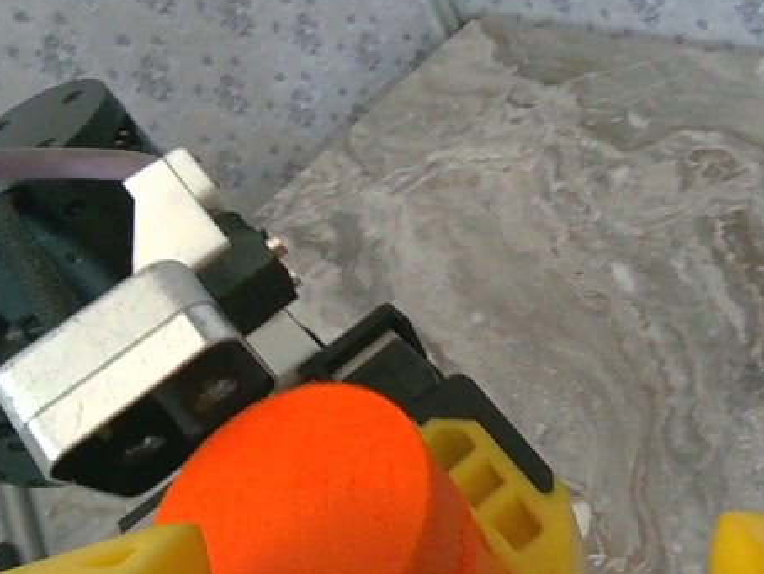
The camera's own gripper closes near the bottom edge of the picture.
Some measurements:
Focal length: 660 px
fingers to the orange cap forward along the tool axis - 1 cm
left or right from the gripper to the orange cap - left
